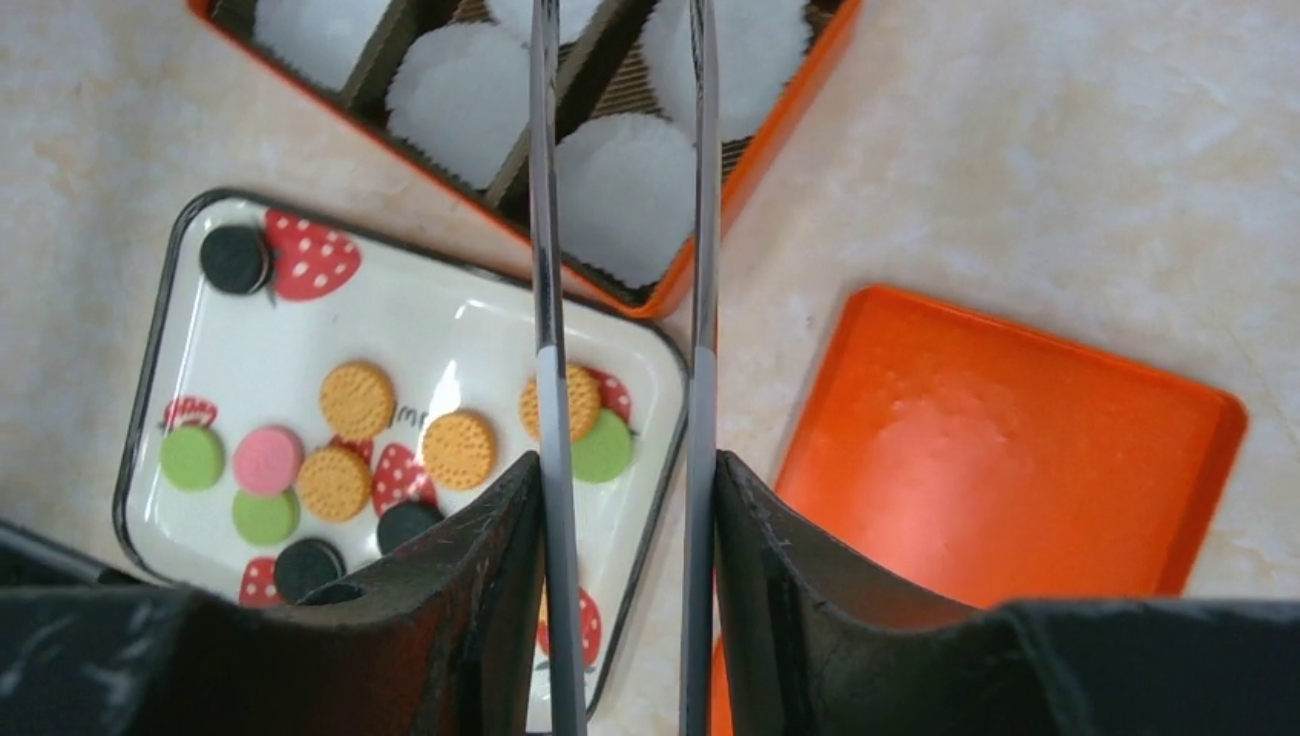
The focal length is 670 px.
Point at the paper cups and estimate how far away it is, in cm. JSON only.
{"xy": [621, 192], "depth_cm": 36.9}
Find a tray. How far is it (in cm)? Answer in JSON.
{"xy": [430, 330], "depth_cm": 40.8}
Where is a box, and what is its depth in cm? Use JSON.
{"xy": [765, 137], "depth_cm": 31.7}
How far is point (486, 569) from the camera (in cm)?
8.6
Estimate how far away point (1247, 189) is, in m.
0.326
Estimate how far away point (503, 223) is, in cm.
34.2
